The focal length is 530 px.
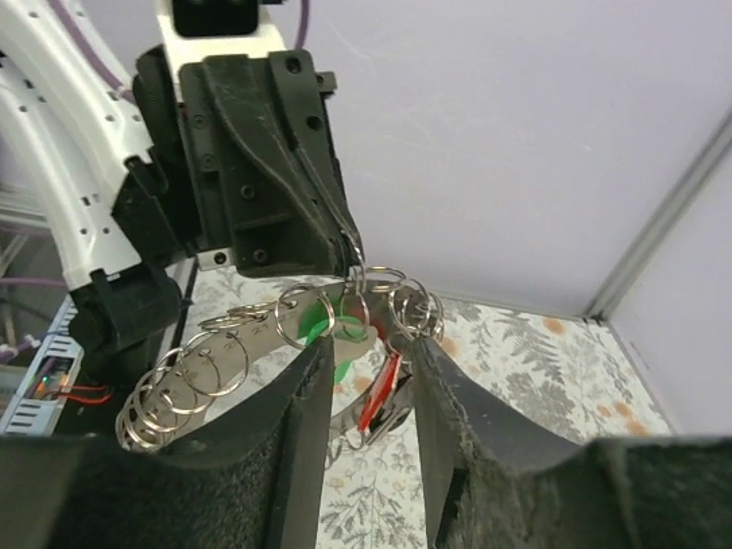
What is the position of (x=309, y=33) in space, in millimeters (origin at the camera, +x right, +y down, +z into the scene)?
(-70, -298, 654)

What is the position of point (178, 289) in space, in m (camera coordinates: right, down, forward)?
(-0.182, 0.015, 0.517)

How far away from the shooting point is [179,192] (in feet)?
1.16

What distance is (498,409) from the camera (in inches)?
3.60

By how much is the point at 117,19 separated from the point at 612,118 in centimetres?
66.3

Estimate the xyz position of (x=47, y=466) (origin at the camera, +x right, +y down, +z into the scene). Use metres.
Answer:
(-0.020, 0.012, 0.033)

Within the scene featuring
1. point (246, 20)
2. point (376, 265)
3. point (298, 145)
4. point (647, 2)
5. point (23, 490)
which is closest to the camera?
point (23, 490)

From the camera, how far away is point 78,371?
1.805 feet

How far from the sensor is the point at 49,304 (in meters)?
0.63

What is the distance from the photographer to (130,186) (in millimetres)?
358

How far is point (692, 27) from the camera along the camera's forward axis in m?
0.68

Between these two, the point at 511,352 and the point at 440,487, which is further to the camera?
the point at 511,352

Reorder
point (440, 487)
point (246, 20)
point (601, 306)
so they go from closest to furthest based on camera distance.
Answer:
point (440, 487)
point (246, 20)
point (601, 306)

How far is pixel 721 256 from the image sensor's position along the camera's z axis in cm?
75.7

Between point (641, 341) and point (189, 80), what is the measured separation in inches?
34.25

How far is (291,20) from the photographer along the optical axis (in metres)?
0.64

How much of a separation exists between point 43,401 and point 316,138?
0.46m

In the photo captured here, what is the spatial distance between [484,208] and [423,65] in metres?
0.25

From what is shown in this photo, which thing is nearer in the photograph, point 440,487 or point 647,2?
point 440,487

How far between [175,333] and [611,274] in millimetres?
740

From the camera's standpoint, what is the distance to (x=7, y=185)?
0.74 metres

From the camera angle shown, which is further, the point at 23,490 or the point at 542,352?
the point at 542,352

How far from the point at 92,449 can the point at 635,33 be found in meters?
0.81
